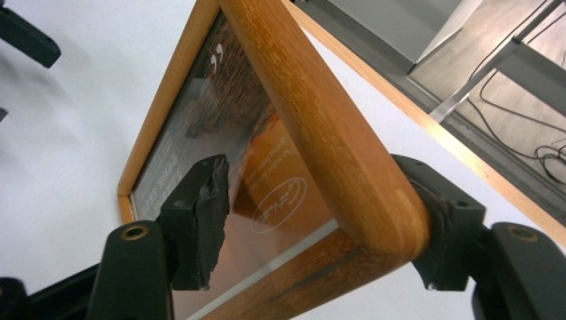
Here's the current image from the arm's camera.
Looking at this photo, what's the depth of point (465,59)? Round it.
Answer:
Roughly 77 inches.
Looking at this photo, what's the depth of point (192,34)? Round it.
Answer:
Roughly 5 inches.
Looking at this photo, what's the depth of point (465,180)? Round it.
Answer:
Roughly 13 inches.
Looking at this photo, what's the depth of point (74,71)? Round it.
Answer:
Roughly 10 inches.
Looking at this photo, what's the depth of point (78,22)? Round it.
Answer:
Roughly 12 inches.
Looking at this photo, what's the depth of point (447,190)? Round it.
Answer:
Roughly 3 inches.
